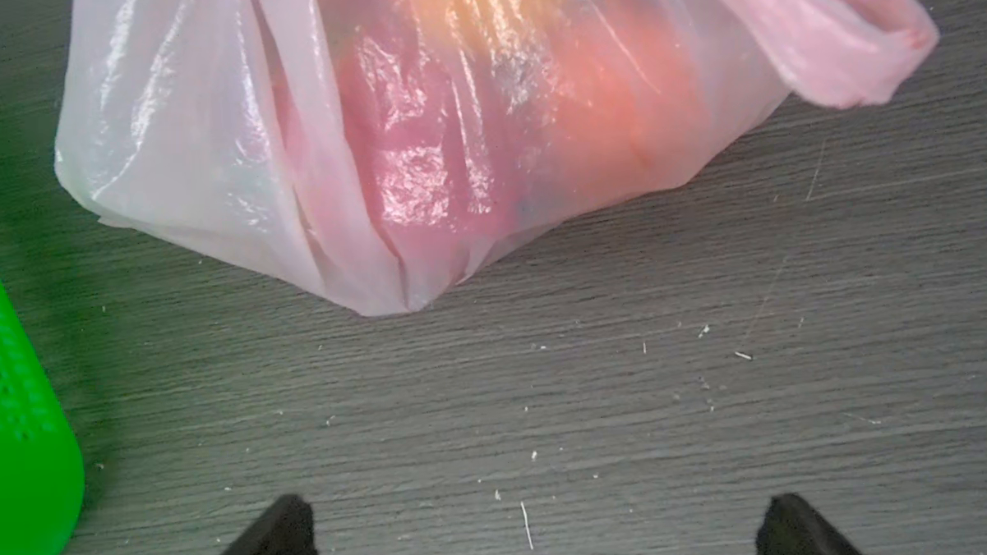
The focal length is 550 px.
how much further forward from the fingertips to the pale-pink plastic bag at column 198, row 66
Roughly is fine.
9cm
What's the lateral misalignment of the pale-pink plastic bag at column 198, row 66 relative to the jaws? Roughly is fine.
left 10cm
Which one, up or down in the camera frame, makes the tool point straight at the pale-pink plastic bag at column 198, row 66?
up
